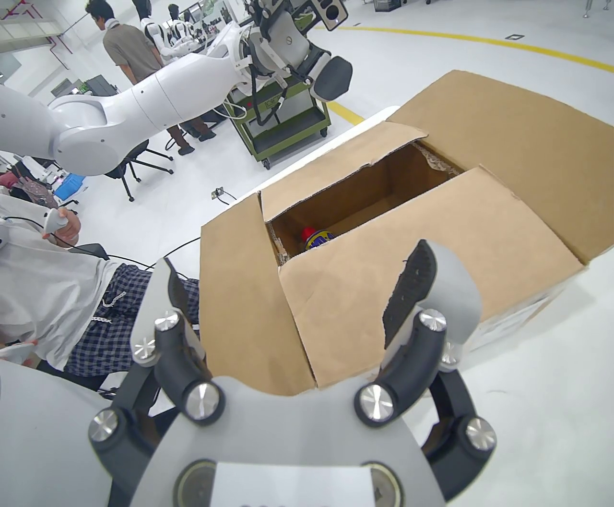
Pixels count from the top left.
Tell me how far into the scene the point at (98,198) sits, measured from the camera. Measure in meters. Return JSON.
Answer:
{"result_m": 3.031}
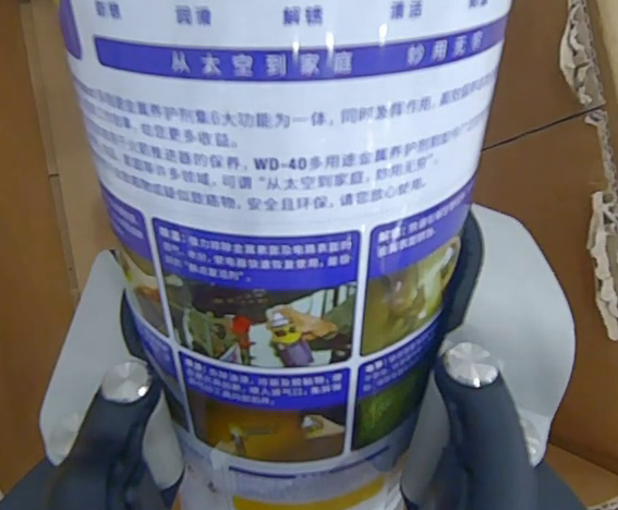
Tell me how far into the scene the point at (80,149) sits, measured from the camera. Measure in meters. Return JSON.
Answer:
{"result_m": 0.289}
